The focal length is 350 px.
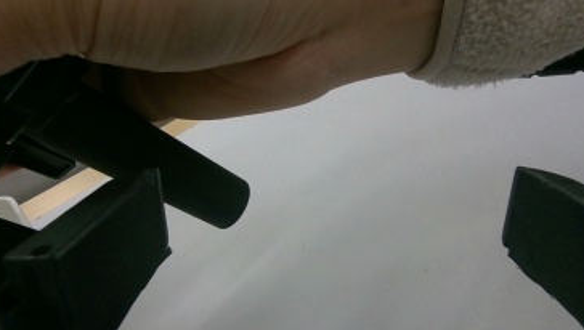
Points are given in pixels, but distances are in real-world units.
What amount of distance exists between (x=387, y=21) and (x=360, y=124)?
12.57 inches

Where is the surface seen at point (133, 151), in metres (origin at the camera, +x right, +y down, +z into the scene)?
(-0.045, -0.004, 0.101)

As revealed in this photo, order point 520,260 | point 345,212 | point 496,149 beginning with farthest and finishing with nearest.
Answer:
point 496,149
point 345,212
point 520,260

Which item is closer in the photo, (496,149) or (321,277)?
(321,277)

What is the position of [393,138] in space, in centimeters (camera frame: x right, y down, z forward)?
(10.9, -2.8, 36.9)

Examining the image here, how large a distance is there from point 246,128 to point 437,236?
0.899 ft

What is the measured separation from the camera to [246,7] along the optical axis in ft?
0.206

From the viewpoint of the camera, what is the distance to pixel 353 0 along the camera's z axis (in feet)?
0.245

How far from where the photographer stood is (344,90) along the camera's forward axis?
0.493 meters

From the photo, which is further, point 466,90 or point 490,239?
point 466,90

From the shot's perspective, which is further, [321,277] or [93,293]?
[321,277]

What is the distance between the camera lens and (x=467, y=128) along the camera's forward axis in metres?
0.358

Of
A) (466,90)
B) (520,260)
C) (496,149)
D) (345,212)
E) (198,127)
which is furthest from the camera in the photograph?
(198,127)

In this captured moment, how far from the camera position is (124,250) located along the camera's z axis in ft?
0.296

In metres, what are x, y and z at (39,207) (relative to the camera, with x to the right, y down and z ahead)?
(-0.307, 0.051, 0.435)

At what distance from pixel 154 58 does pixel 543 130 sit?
1.261 ft

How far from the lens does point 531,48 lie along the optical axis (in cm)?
9.9

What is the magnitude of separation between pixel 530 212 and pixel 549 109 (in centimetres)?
34.5

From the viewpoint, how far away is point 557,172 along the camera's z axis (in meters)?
0.284

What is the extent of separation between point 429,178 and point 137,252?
26.8cm

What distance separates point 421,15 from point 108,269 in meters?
0.106

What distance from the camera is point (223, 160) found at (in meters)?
0.396

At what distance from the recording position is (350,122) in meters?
0.413
